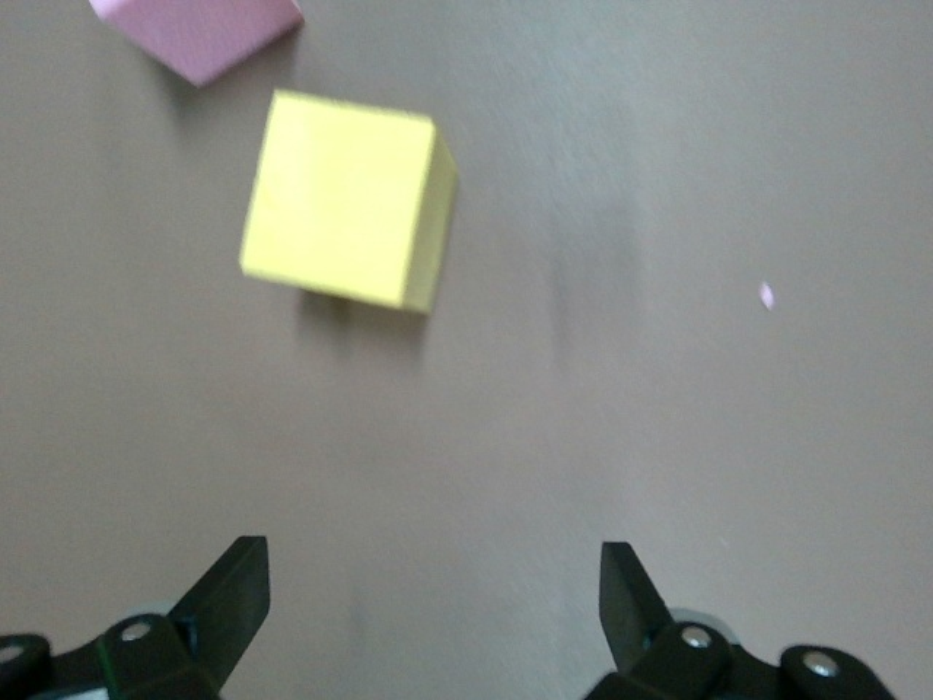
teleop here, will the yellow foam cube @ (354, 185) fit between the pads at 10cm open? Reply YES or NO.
YES

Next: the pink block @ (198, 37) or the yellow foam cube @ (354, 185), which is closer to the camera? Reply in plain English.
Between the pink block @ (198, 37) and the yellow foam cube @ (354, 185), the one that comes first in depth is the yellow foam cube.

